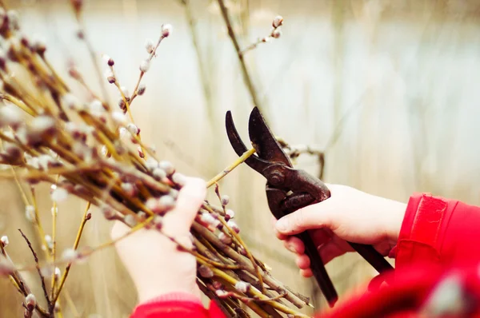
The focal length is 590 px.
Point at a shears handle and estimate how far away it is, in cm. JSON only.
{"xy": [318, 269], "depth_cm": 61.4}
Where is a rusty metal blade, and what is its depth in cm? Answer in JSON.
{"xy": [242, 145], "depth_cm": 53.5}
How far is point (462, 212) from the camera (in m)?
0.579
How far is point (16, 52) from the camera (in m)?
0.369
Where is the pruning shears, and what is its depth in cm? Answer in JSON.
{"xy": [291, 193], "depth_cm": 58.0}
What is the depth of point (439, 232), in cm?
57.6
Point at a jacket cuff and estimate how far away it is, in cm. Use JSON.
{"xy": [421, 230], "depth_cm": 57.8}
